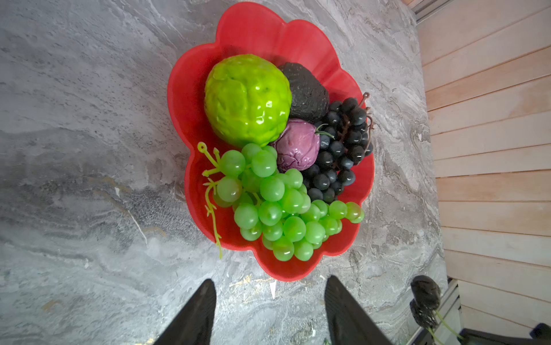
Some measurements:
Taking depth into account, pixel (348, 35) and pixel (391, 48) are 163 mm apart.
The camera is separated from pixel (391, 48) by 433 mm.
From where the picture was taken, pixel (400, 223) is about 402 mm away.
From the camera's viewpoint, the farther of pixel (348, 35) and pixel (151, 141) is pixel (348, 35).
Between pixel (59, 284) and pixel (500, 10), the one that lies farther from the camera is pixel (500, 10).
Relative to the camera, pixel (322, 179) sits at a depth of 213 mm.
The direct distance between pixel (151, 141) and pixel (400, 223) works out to 458 mm.
